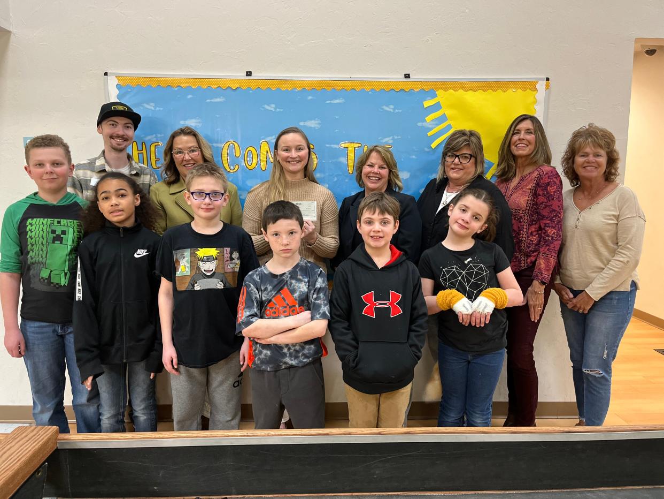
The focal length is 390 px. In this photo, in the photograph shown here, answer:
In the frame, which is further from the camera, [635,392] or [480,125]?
[635,392]

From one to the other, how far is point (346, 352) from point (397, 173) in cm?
105

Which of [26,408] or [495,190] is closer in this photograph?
[495,190]

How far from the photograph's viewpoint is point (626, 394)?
286 cm

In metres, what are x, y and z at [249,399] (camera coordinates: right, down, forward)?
(-0.54, 0.99, 2.57)

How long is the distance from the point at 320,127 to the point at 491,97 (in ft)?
3.51

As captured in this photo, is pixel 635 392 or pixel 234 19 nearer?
pixel 234 19

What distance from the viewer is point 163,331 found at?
175 centimetres

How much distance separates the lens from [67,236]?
1.81 meters

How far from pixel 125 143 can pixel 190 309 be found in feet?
3.58

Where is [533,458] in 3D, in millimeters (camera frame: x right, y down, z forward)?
(459, 476, 891)

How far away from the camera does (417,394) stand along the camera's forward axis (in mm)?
2584

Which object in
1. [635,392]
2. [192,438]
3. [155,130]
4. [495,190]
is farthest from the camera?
[635,392]

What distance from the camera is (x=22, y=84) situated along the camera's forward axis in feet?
7.72

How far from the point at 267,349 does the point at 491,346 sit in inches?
40.6

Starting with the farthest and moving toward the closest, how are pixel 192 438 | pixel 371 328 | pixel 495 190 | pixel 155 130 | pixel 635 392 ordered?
pixel 635 392 > pixel 155 130 > pixel 495 190 > pixel 371 328 > pixel 192 438

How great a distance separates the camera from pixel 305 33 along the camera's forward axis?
2336 millimetres

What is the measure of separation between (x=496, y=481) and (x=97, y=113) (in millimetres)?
2721

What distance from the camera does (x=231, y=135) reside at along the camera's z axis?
2.41 meters

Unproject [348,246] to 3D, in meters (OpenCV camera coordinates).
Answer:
(0.09, -0.02, 2.14)

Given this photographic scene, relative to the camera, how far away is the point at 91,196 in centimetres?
200

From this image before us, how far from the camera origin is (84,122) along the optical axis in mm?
2391

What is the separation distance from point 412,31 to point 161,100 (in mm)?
1571
